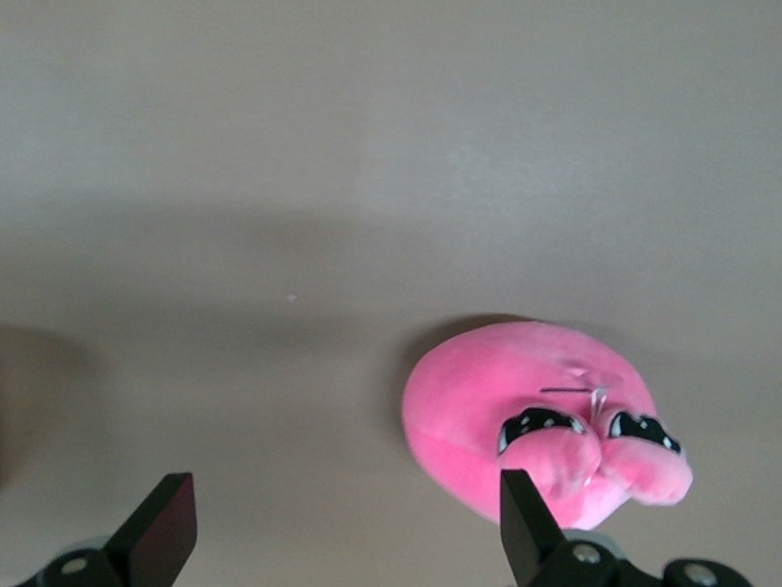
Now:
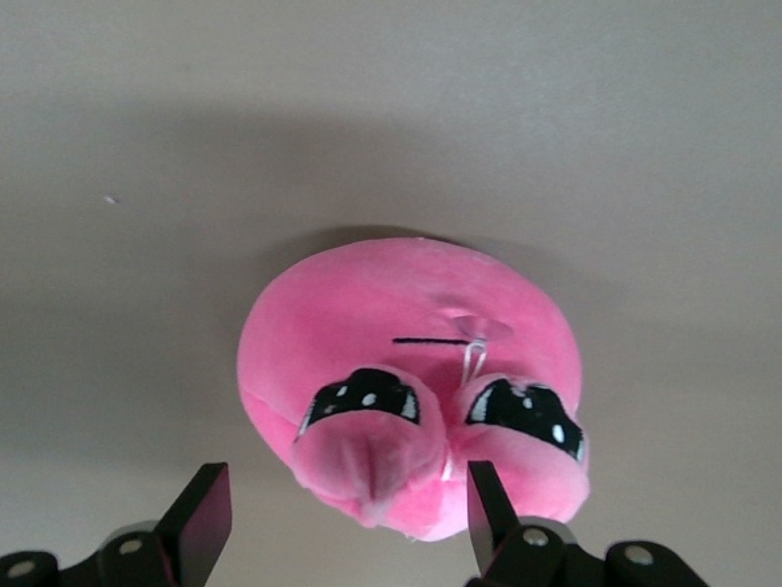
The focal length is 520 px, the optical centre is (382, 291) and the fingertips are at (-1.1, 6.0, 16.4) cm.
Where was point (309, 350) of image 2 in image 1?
[483, 398]
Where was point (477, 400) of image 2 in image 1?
[612, 423]
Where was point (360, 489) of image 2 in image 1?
[560, 475]
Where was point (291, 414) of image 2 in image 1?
[471, 444]
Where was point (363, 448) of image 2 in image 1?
[559, 449]
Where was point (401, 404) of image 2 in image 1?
[571, 424]
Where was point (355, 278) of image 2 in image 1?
[504, 349]
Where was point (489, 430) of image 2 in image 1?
[626, 441]
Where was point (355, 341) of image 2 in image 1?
[514, 391]
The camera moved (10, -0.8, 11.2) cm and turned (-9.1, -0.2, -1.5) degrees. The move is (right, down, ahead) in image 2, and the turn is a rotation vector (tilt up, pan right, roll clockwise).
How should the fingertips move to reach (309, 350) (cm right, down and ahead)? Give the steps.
Match in image 1: (483, 398)
Lens distortion: small
Corrected for the turn = (483, 398) rotated by (9.1, 0.2, 1.5) degrees = (481, 317)
Parallax in x = 481 - 309 = 172 px
Pixels from centre = 481 - 382 = 99 px
Depth = (focal length × move right - pixels from centre × move ahead) / parallax = (520 × 10 - 99 × 11.2) / 172 = (5200 - 1108.8) / 172 = 4091.2 / 172 = 23.8 cm
Right of the camera = (x - centre x) × depth / focal length = (309 - 382) × 23.8 / 520 = -3.3 cm
Down from the camera = (y - centre y) × depth / focal length = (350 - 291) × 23.8 / 520 = 2.7 cm
Offset = (right, down, depth) - fingertips = (-3.3, 2.7, 23.8) - (-1.1, 6.0, 16.4) = (-2.2, -3.3, 7.4) cm
Between the fingers? no
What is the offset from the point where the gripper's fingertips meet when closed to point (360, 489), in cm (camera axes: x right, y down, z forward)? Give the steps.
Match in image 1: (560, 475)
Lens distortion: small
Corrected for the turn = (560, 475) rotated by (9.1, 0.2, 1.5) degrees = (551, 391)
Parallax in x = 551 - 360 = 191 px
Pixels from centre = 551 - 382 = 169 px
Depth = (focal length × move right - pixels from centre × move ahead) / parallax = (520 × 10 - 169 × 11.2) / 191 = (5200 - 1892.8) / 191 = 3307.2 / 191 = 17.3 cm
Right of the camera = (x - centre x) × depth / focal length = (360 - 382) × 17.3 / 520 = -0.7 cm
Down from the camera = (y - centre y) × depth / focal length = (489 - 291) × 17.3 / 520 = 6.6 cm
Offset = (right, down, depth) - fingertips = (-0.7, 6.6, 17.3) - (-1.1, 6.0, 16.4) = (0.4, 0.6, 0.9) cm
Between the fingers? maybe
